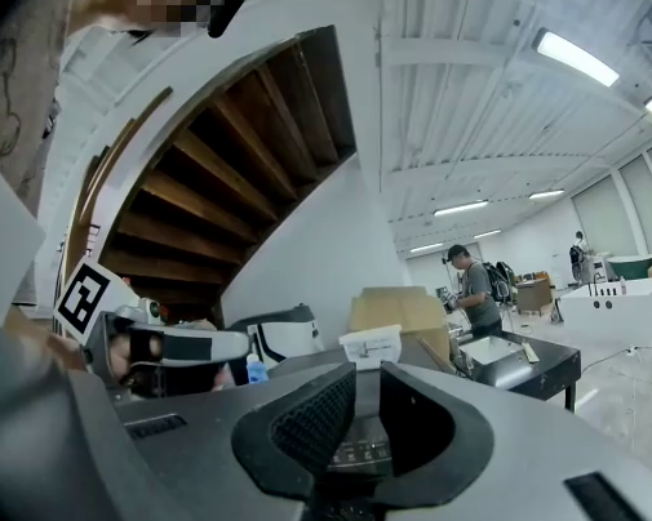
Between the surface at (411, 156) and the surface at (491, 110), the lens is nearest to the surface at (491, 110).
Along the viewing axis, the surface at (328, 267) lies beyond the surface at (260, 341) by 0.60 m.
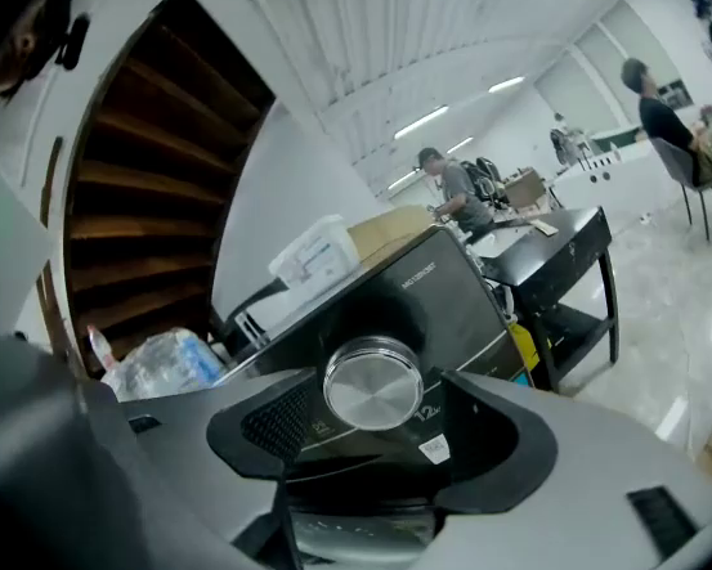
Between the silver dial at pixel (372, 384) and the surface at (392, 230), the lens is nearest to the silver dial at pixel (372, 384).
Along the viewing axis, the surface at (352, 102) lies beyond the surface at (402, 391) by 1.76 m.
